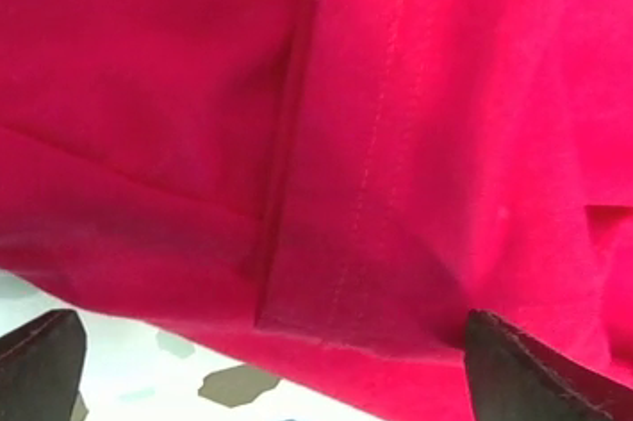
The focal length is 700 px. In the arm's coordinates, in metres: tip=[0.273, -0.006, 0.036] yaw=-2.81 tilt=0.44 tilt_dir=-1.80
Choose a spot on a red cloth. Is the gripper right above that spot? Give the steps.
Red cloth: pixel (300, 70)
Spot straight below the gripper: (271, 325)
Error right in the picture: about 0.008 m
Error up in the picture: about 0.052 m
Picture right, in the arm's axes = (cos(yaw), sin(yaw)) = (cos(-2.81), sin(-2.81)) = (-0.946, -0.326)
Picture up, in the arm's axes = (-sin(yaw), cos(yaw)) = (0.326, -0.946)
Move = error right * picture right + error up * picture up = 0.008 * (-0.946, -0.326) + 0.052 * (0.326, -0.946) = (0.009, -0.052) m
Goal = tip + move = (0.273, -0.006) + (0.009, -0.052) = (0.282, -0.058) m
Distance to move = sqrt(0.009^2 + (-0.052)^2) = 0.053 m
Lined up (within 0.02 m)? 0.053 >= 0.02, so no
